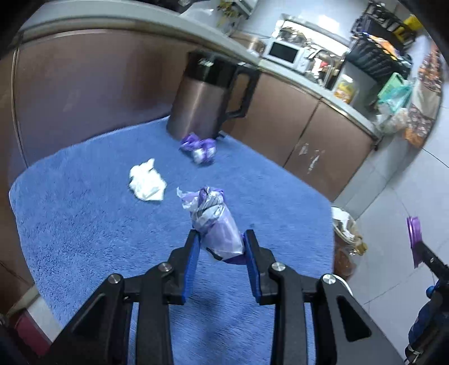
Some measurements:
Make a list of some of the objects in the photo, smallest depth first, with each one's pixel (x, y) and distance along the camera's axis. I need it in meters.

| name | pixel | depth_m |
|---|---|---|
| crumpled white tissue | [146, 183] | 0.256 |
| brown electric kettle | [199, 105] | 0.385 |
| trash bin | [349, 247] | 0.625 |
| white microwave | [289, 55] | 1.101 |

